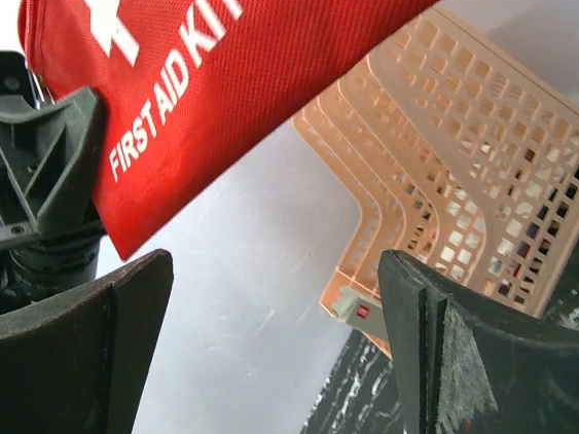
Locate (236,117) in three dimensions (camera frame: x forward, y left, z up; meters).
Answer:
(0.119, 0.016, 0.029)

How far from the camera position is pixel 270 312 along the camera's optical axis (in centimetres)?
73.0

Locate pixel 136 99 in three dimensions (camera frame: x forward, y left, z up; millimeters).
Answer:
(152, 58, 44)

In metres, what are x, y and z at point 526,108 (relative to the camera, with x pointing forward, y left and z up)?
(0.373, -0.224, 0.102)

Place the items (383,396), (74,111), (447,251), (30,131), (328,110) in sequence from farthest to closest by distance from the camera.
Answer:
1. (383,396)
2. (328,110)
3. (447,251)
4. (30,131)
5. (74,111)

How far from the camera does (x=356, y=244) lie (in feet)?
2.240

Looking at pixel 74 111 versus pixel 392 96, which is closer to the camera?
pixel 74 111

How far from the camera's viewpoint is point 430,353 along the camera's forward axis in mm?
97

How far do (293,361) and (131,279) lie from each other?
0.683 meters

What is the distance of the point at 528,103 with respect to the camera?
37.4cm

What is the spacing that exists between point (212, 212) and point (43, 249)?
1.458 feet

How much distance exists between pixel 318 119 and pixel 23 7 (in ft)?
1.440

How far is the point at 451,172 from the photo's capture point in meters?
0.361

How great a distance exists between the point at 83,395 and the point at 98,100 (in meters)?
0.127

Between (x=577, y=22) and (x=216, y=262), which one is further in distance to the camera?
(x=216, y=262)

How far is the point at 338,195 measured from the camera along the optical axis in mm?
736

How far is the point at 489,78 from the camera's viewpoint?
1.194 feet

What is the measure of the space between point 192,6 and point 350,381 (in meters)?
0.640

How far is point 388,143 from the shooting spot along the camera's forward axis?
432 millimetres

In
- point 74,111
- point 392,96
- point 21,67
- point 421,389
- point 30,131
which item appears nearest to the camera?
point 421,389

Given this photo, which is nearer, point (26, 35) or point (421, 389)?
point (421, 389)

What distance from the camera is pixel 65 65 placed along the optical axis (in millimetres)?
184

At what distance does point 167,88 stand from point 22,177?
0.436 feet
